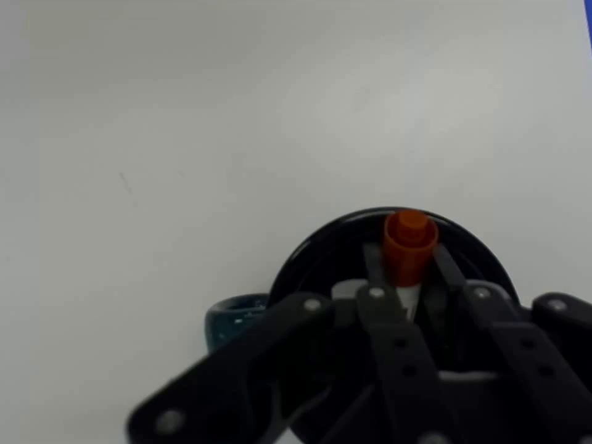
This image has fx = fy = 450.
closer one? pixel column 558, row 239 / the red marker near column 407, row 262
the red marker near column 407, row 262

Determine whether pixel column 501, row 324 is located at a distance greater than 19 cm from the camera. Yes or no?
no

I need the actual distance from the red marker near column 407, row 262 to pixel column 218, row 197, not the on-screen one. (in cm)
15.4 cm

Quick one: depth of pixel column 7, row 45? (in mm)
289 mm

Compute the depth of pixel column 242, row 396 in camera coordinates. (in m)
0.090 m

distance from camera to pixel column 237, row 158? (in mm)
278 mm

